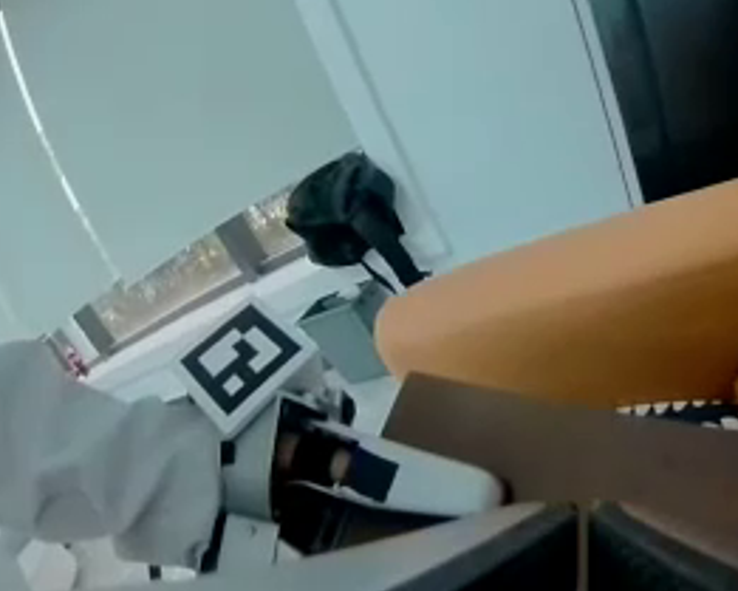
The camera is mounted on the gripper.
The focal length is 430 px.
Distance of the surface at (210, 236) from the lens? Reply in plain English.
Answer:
Roughly 209.7 centimetres.
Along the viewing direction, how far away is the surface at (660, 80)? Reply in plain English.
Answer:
Estimated at 34.3 centimetres.
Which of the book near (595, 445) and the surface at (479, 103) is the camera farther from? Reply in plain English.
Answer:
The farther one is the surface at (479, 103).
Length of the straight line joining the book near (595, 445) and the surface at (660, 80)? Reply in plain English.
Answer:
Looks like 39.2 centimetres.
